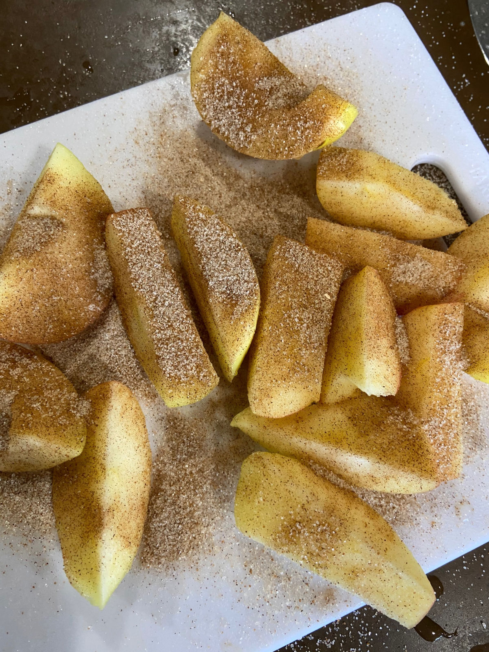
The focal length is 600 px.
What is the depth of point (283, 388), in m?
0.199
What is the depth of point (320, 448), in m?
0.206
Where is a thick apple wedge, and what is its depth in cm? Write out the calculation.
Location: (104, 495)
Edges: (90, 600), (119, 383)
Apparent span = sqrt((119 - 90)**2 + (600 - 383)**2) = 219 px
Actual span ~ 7.0 cm
Distance = focal length * actual span / apparent span = 600 * 7.0 / 219 = 19.2 cm
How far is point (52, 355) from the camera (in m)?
0.213
